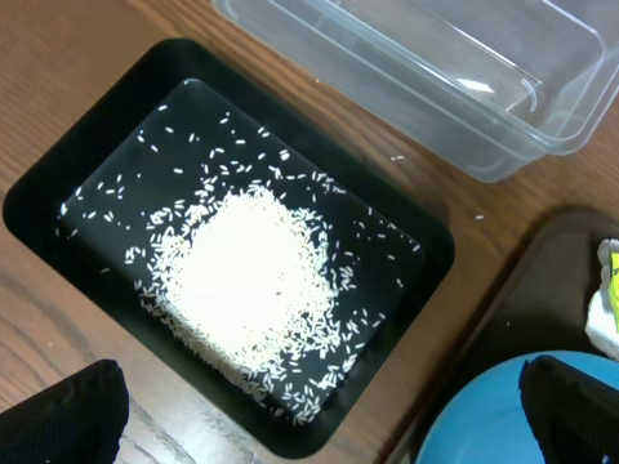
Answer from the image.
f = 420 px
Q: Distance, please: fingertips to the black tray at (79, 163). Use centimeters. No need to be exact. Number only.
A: 30
